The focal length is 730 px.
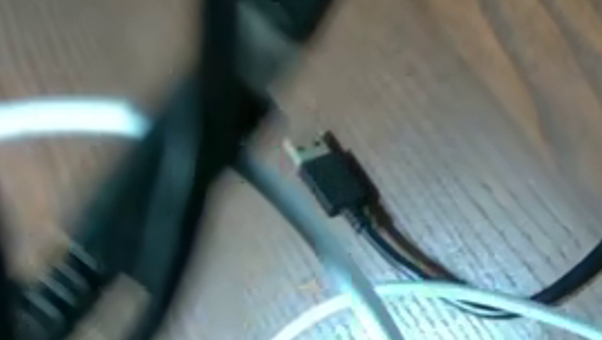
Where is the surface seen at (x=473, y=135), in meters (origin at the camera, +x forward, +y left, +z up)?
(0.225, -0.055, 0.011)

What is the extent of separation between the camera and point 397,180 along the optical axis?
9.48 inches

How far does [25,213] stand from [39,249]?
21mm

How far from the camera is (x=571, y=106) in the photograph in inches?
8.08

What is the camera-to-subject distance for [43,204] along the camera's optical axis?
1.186 ft

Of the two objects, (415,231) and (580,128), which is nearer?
(580,128)

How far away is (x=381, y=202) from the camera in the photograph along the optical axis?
0.243 metres

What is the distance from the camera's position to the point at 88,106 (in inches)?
13.84

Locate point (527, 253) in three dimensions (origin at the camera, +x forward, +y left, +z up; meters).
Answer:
(0.208, -0.067, -0.025)

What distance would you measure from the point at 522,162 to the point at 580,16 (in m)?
0.047

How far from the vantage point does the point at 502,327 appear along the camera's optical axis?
0.209 metres

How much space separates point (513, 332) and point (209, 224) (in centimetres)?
13.1

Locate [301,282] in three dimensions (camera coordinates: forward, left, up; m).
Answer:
(0.260, -0.001, -0.040)

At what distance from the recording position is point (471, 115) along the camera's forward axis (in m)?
0.227

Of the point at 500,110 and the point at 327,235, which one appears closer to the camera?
the point at 500,110

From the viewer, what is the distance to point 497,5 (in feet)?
0.744

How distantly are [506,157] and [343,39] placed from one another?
0.080 metres

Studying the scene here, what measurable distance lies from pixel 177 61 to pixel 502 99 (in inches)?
5.91

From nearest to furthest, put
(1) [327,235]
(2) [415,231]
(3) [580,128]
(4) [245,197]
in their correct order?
(3) [580,128]
(2) [415,231]
(1) [327,235]
(4) [245,197]

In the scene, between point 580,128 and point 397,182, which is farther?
point 397,182

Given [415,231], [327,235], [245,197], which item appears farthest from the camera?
[245,197]

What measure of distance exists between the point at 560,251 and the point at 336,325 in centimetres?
8.3

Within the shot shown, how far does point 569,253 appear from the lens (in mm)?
199
